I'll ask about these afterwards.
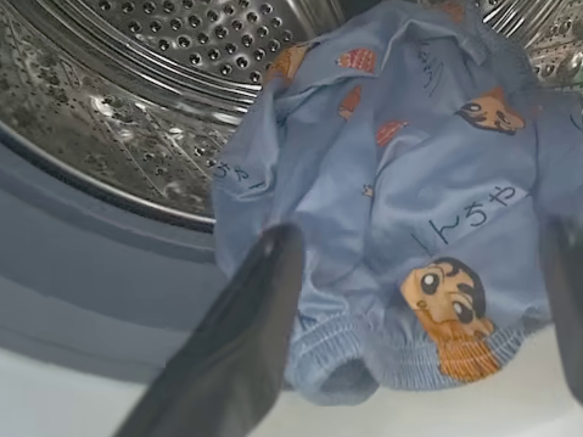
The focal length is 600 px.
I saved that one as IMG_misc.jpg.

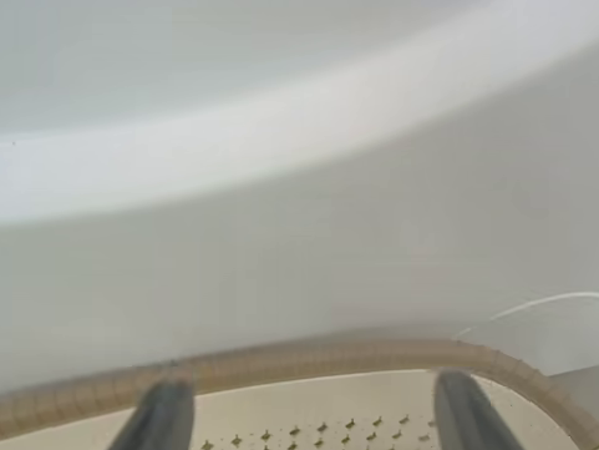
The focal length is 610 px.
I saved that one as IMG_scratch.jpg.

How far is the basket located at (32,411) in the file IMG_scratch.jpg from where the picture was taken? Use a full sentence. From where the picture was taken, the basket located at (32,411) in the file IMG_scratch.jpg is about 216 mm away.
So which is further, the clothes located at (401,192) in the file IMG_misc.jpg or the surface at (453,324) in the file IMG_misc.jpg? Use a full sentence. Of the clothes located at (401,192) in the file IMG_misc.jpg and the surface at (453,324) in the file IMG_misc.jpg, the one farther from the camera is the clothes located at (401,192) in the file IMG_misc.jpg.
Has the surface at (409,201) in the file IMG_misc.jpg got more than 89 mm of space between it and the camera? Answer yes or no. Yes
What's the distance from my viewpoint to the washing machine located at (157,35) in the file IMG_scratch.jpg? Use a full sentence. As far as I can tell, the washing machine located at (157,35) in the file IMG_scratch.jpg is 141 mm from the camera.
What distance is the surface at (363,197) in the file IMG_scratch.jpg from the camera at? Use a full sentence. Seen from the camera, the surface at (363,197) in the file IMG_scratch.jpg lies at a depth of 179 mm.
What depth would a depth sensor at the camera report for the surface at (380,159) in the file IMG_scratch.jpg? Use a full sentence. The surface at (380,159) in the file IMG_scratch.jpg lies at roughly 169 mm from the camera.
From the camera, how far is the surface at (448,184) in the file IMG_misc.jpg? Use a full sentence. Seen from the camera, the surface at (448,184) in the file IMG_misc.jpg lies at a depth of 216 mm.
